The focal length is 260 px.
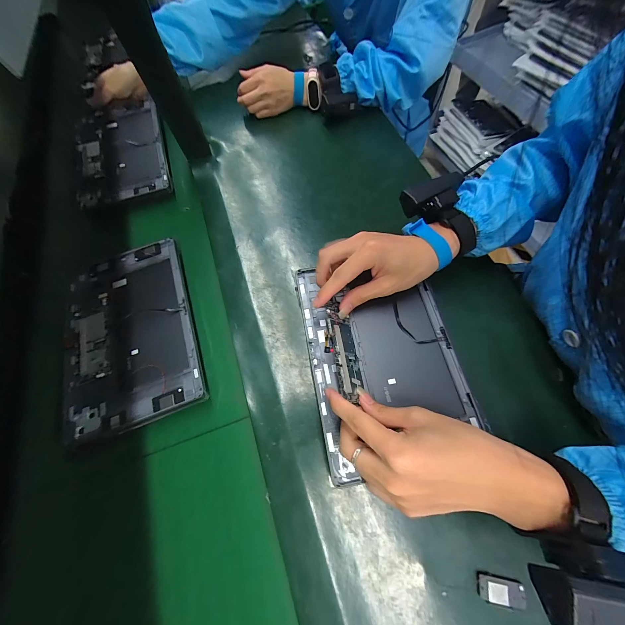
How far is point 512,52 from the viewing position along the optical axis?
0.742 metres

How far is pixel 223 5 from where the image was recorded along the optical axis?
0.470 meters

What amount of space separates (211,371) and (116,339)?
0.131 metres

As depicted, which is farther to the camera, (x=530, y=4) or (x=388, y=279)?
(x=530, y=4)

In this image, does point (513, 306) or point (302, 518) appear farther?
point (513, 306)

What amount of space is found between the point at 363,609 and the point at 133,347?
0.378 meters

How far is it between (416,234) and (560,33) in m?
0.913

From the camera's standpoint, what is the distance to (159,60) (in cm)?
36.9

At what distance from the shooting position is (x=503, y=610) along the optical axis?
24.3 centimetres

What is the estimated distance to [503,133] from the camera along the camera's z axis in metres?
0.941

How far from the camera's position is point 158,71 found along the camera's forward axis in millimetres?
379

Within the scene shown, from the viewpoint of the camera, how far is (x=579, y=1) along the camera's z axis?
0.680 meters

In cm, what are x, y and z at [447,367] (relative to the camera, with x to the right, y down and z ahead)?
(15.9, 6.4, 31.0)

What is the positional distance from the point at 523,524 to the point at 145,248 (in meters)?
0.533

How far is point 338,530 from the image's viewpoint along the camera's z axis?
27.0 cm

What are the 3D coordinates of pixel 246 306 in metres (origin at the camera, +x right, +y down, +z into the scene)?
(-0.093, -0.009, 0.375)

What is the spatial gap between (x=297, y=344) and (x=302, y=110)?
0.470m

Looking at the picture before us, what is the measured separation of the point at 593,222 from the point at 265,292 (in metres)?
0.387

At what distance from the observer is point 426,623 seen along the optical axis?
0.243 metres

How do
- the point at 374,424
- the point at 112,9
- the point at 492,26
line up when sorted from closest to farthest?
1. the point at 374,424
2. the point at 112,9
3. the point at 492,26

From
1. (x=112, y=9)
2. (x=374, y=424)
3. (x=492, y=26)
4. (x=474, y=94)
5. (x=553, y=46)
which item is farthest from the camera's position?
(x=474, y=94)

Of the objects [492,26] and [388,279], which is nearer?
[388,279]

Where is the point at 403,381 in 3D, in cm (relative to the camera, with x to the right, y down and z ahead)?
(10.5, 8.0, 30.6)
